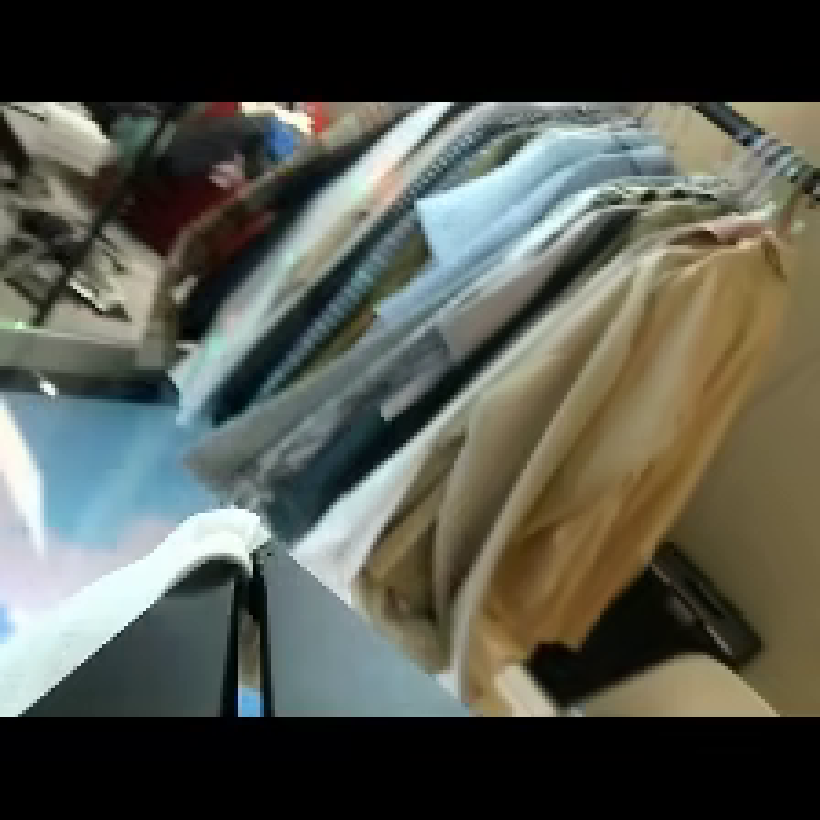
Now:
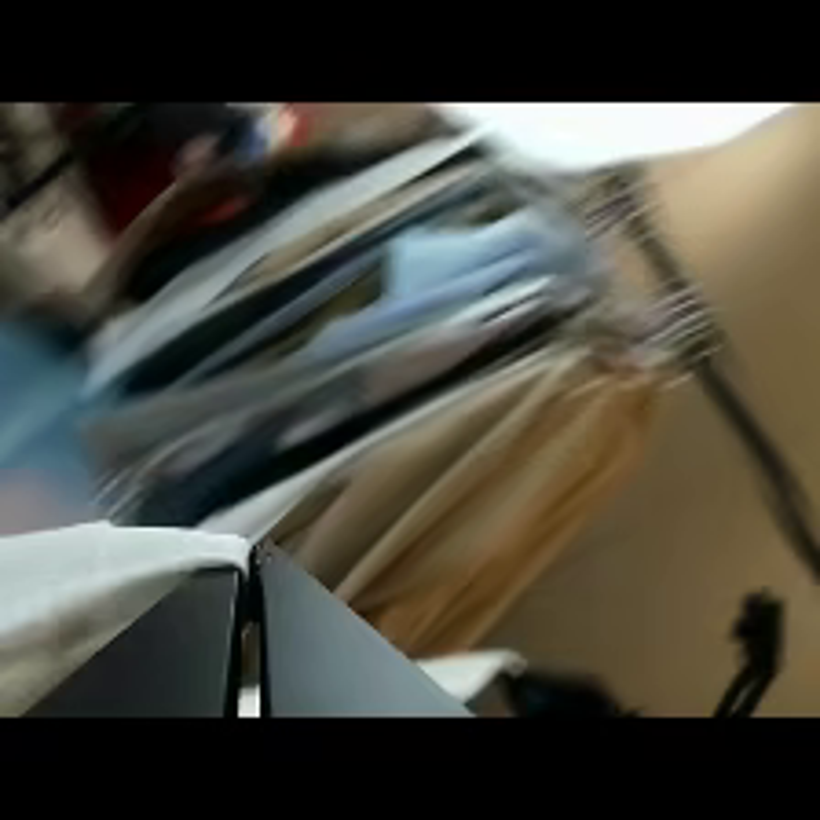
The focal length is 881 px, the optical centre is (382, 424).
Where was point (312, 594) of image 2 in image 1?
on the gripper
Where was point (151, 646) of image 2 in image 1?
on the gripper
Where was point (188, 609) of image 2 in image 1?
on the gripper
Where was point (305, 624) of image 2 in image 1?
on the gripper
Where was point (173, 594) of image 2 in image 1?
on the gripper
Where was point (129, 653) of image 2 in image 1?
on the gripper
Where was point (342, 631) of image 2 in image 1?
on the gripper
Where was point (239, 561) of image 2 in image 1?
on the gripper
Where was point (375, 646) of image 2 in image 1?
on the gripper
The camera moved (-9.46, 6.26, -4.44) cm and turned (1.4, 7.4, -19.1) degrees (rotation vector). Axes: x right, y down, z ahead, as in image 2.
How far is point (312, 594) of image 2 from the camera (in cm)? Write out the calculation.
In image 1: it moves with the camera, so can't triangulate
Depth ≈ 13.5 cm
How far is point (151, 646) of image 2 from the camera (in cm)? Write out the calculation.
In image 1: it moves with the camera, so can't triangulate
Depth ≈ 11.5 cm
